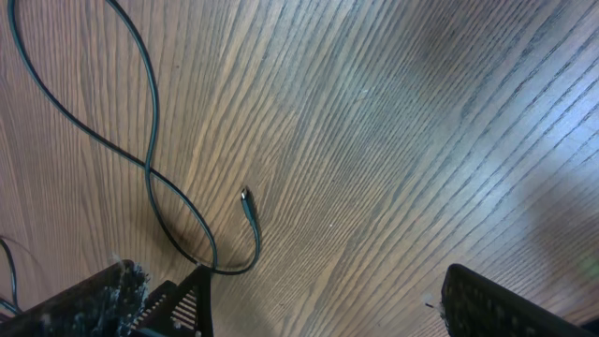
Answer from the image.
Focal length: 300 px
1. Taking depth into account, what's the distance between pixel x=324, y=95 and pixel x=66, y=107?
My estimate is 10.1 inches.
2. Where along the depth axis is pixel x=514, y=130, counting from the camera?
It's 7.7 inches away.
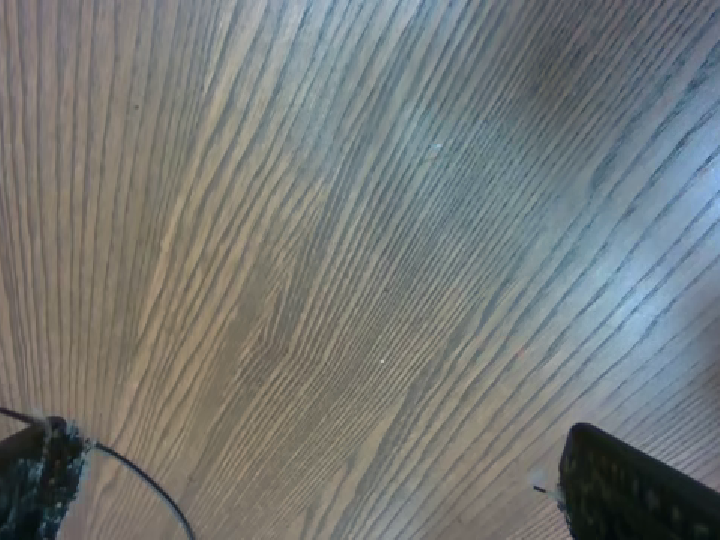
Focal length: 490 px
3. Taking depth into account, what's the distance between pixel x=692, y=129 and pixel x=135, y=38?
My estimate is 9.3 inches.
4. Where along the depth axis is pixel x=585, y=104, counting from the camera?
It's 7.6 inches away.
